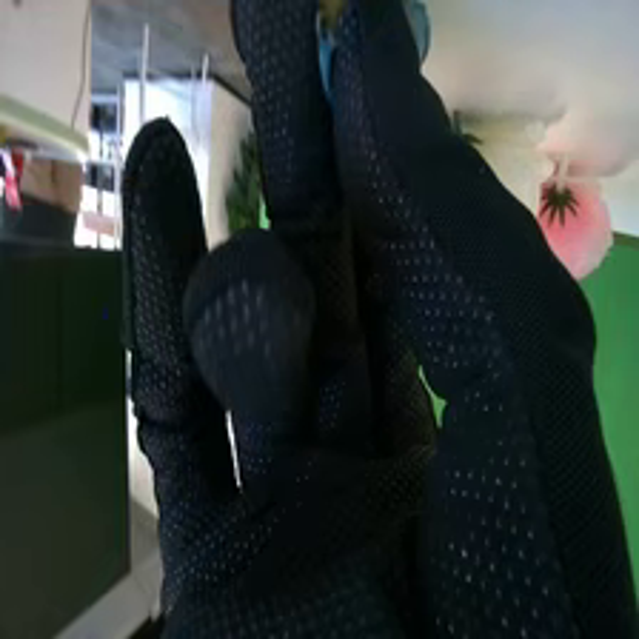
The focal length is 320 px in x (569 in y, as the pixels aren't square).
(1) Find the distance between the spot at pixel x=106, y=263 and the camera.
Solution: 52.6 centimetres
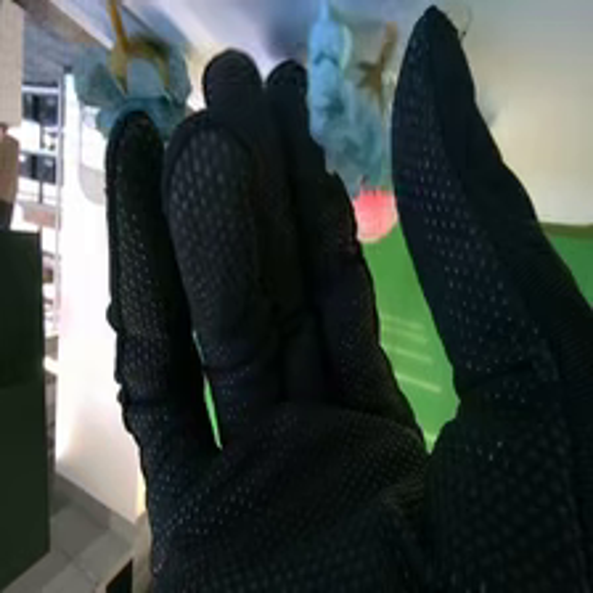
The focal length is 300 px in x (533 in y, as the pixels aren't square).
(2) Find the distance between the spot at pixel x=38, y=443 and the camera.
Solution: 54.0 centimetres
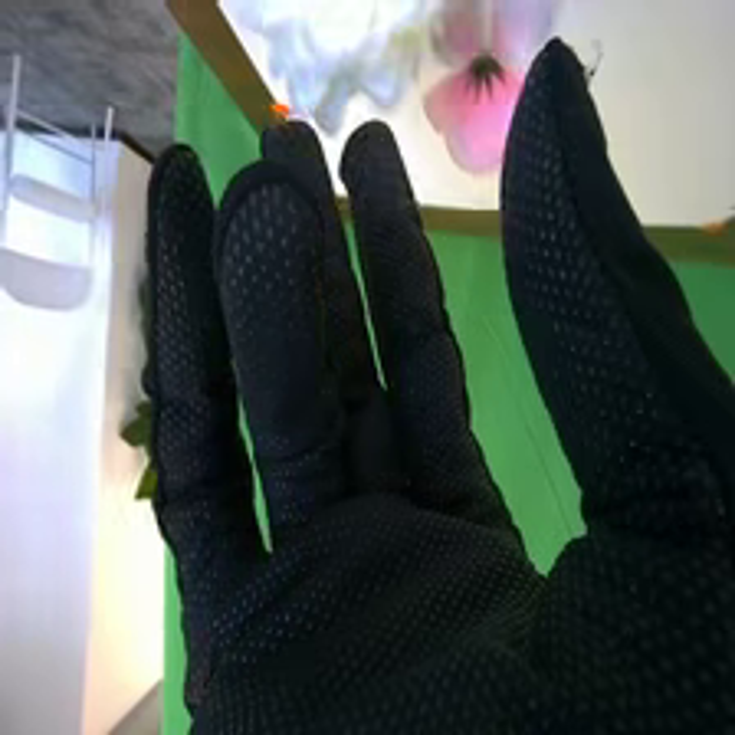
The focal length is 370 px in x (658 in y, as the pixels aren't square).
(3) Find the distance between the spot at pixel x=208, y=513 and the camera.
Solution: 10.2 centimetres
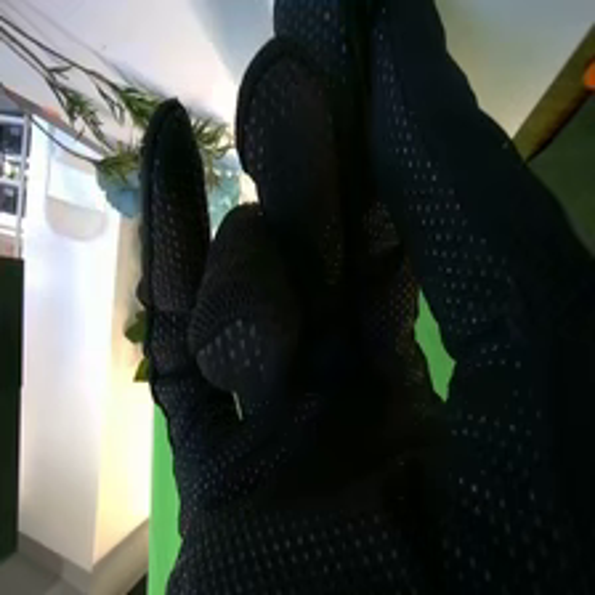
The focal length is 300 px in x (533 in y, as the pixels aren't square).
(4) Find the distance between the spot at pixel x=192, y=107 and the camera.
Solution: 15.9 centimetres
